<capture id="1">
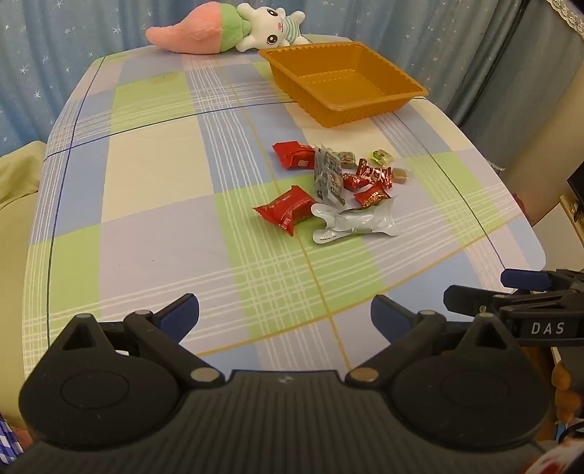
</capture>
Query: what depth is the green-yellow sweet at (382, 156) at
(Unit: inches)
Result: Close to 14.7 inches.
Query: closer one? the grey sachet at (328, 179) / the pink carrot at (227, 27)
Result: The grey sachet, I think.
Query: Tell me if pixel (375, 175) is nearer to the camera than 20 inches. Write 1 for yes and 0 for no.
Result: 1
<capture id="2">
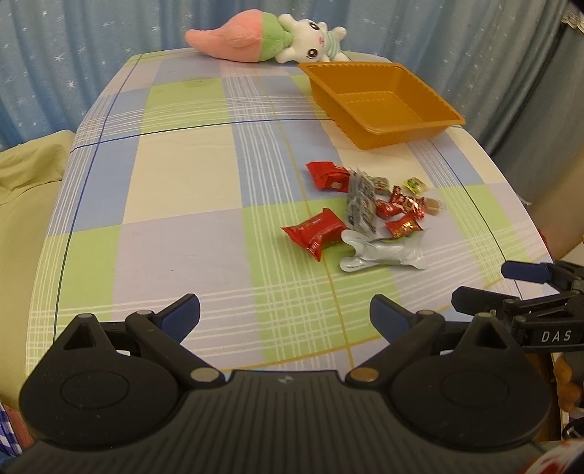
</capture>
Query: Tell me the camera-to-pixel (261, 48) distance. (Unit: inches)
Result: I'd say 19.4 inches.
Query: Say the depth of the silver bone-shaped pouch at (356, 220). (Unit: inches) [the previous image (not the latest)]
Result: The silver bone-shaped pouch at (356, 220) sits about 11.6 inches away.
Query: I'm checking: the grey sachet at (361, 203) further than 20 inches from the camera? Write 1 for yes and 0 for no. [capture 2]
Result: 0
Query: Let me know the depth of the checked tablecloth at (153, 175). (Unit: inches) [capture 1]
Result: I'd estimate 12.7 inches.
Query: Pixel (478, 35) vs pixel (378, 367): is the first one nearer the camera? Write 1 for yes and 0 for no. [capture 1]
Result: 0
